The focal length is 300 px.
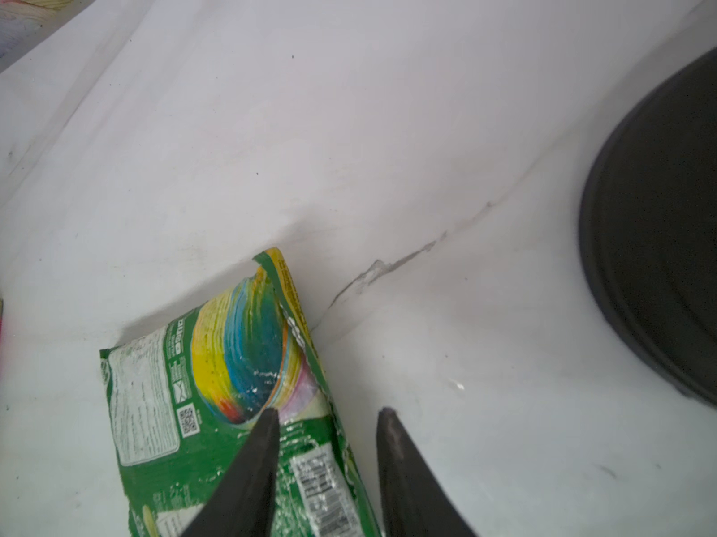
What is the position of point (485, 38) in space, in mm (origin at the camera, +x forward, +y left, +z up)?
(126, -51, 88)

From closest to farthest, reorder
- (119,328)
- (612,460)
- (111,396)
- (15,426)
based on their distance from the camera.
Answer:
(612,460) < (111,396) < (119,328) < (15,426)

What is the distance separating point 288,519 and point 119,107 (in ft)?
0.82

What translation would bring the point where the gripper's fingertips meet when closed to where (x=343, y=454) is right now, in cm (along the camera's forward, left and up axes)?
(2.0, -0.6, -1.9)

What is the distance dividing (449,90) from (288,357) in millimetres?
123

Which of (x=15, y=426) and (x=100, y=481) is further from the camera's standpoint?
(x=15, y=426)

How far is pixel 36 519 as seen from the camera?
21.1 cm

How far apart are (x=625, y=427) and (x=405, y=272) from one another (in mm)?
88

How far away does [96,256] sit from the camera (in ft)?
0.63

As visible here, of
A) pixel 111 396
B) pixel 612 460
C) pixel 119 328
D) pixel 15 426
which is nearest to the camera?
pixel 612 460

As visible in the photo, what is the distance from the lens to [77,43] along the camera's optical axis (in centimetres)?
20.1

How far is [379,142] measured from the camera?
13.8 centimetres

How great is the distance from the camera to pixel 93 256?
0.635ft

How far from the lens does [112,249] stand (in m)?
0.19

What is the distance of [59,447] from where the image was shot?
0.20 metres

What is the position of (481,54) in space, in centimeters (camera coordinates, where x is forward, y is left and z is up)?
(12.6, -5.0, 8.3)

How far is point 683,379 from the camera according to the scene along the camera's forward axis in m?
0.10

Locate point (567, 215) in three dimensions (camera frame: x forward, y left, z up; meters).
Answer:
(0.119, -0.076, 0.019)

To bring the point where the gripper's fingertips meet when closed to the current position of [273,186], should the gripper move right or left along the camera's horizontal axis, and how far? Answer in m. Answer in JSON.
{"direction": "left", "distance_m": 0.033}

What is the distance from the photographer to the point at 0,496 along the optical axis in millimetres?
225

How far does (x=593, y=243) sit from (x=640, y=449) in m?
0.07

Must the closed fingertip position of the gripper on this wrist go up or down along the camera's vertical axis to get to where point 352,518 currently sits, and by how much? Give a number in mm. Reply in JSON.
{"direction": "down", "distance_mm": 39}

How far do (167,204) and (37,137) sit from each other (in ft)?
0.54

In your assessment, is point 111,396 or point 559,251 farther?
point 111,396

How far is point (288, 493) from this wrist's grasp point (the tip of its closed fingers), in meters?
0.04

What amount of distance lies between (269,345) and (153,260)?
116 millimetres

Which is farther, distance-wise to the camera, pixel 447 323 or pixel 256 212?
pixel 256 212
